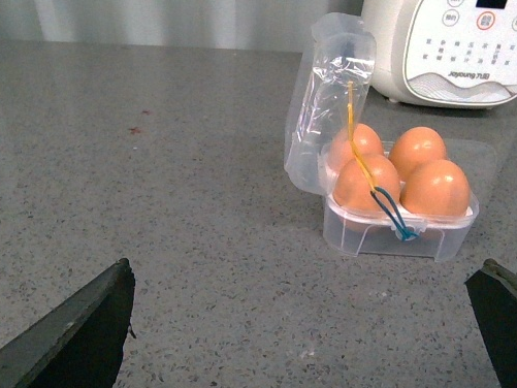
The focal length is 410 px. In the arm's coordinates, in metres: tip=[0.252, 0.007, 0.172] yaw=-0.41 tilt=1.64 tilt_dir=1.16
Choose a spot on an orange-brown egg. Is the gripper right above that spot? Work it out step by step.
Orange-brown egg: pixel (369, 144)
Spot straight below the gripper: below the image
Error right in the image ≈ 0.064 m
Error up in the image ≈ 0.183 m
Image right, in the arm's axes = (cos(yaw), sin(yaw)) = (cos(-0.41), sin(-0.41)) = (0.917, -0.399)
Image up, in the arm's axes = (-sin(yaw), cos(yaw)) = (0.399, 0.917)
Move = error right · image right + error up · image up = 0.064 · (0.917, -0.399) + 0.183 · (0.399, 0.917) = (0.132, 0.142) m
Goal = tip + move = (0.252, 0.007) + (0.132, 0.142) = (0.384, 0.149) m
Distance to move = √(0.132² + 0.142²) = 0.194 m
Lined up (within 0.02 m)? 0.194 ≥ 0.02, so no
